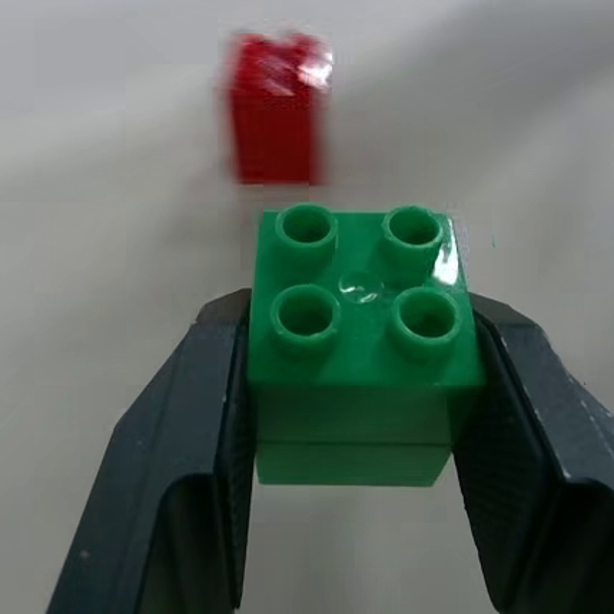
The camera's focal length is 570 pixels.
For the green cube near (355, 342), the width is 31 millimetres.
For the red cube near (275, 106), the width is 29 millimetres.
The estimated length of the green cube near (355, 342) is 45 millimetres.
The true length of the red cube near (275, 106), not its pixel size, is 48 millimetres.
The distance between the lens and the red cube near (275, 106) is 179 millimetres.
The distance of the green cube near (355, 342) from the red cube near (275, 106) is about 120 millimetres.
